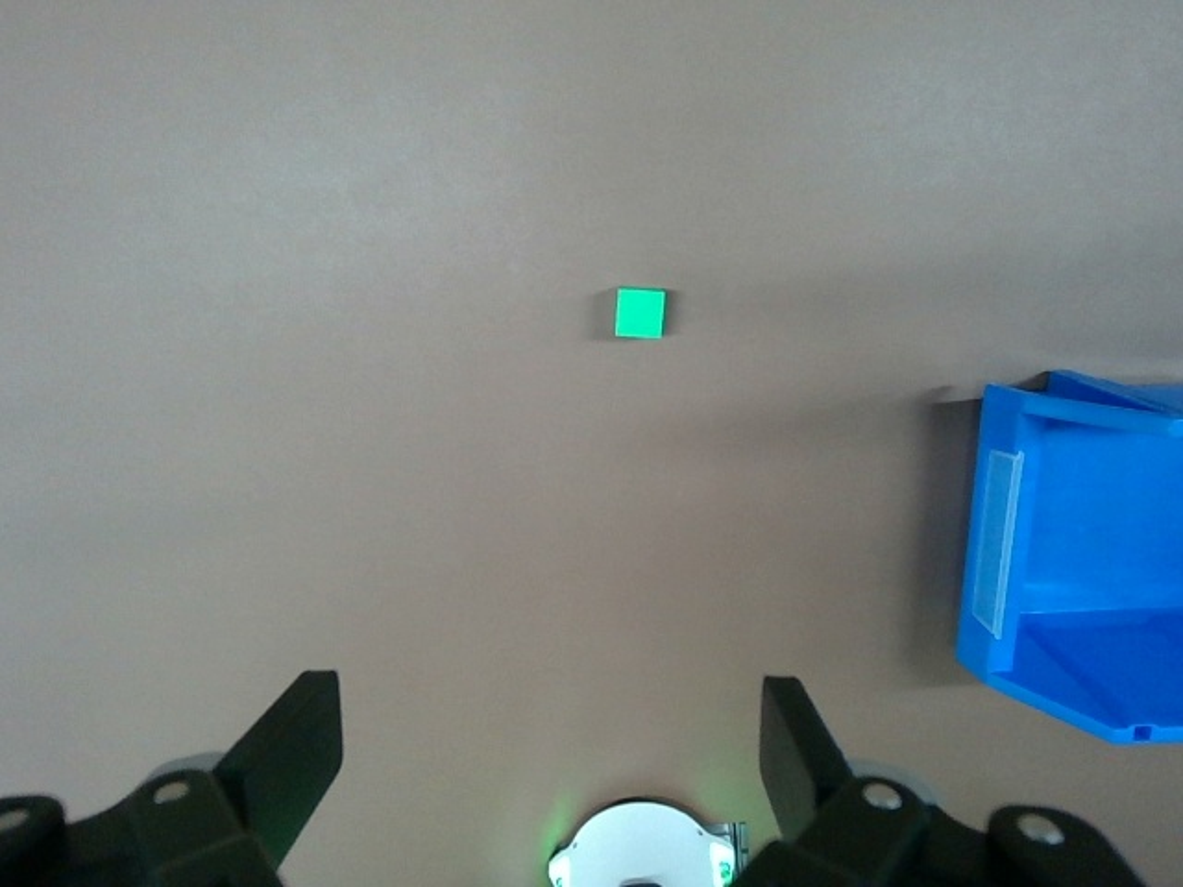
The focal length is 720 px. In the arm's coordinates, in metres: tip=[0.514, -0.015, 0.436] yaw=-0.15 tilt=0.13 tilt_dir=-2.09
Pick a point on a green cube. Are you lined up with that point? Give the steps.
Green cube: pixel (638, 305)
Where the gripper would land: (609, 416)
Gap right in the image ~ 0.025 m
Gap up in the image ~ 0.091 m
Image right, in the arm's axes = (cos(yaw), sin(yaw)) = (cos(-0.15), sin(-0.15)) = (0.989, -0.149)
Image up, in the arm's axes = (-sin(yaw), cos(yaw)) = (0.149, 0.989)
Move = gap right * image right + gap up * image up = 0.025 * (0.989, -0.149) + 0.091 * (0.149, 0.989) = (0.038, 0.086) m
Goal = tip + move = (0.514, -0.015) + (0.038, 0.086) = (0.552, 0.071) m
Distance to move = sqrt(0.038**2 + 0.086**2) = 0.094 m
Lined up (within 0.02 m)? 0.094 >= 0.02, so no
